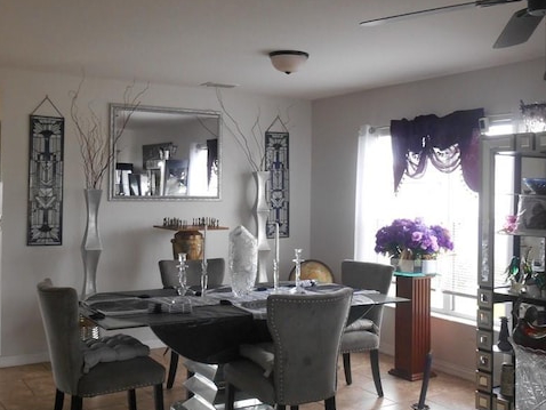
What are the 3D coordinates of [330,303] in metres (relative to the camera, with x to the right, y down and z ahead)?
(0.29, 0.50, 3.24)

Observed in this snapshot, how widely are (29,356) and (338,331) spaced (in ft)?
10.1

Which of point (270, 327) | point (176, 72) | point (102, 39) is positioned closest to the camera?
point (270, 327)

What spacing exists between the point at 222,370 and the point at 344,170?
2852mm

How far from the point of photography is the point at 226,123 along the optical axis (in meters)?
6.10

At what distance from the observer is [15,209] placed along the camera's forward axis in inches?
203

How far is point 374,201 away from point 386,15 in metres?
2.73

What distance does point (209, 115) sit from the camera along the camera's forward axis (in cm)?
598

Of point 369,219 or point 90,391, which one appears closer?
point 90,391

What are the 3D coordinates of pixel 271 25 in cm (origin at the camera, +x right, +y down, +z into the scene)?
(-1, -103, 362)

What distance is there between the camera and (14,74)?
509 cm

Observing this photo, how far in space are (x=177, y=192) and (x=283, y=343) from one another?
2.97m

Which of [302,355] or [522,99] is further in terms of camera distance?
[522,99]

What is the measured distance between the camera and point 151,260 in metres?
5.81

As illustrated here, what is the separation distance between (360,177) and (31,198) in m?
2.90

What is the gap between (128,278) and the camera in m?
5.70

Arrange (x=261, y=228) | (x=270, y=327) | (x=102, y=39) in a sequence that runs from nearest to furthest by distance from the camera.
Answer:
(x=270, y=327)
(x=102, y=39)
(x=261, y=228)

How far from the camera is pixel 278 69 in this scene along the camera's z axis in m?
4.43

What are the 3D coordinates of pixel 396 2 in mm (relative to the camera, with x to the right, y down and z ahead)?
(619, -1011, 3162)

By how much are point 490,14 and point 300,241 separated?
3662mm

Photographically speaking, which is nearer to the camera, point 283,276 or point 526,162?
point 526,162

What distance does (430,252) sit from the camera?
4.89 m

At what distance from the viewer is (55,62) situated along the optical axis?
4758 mm
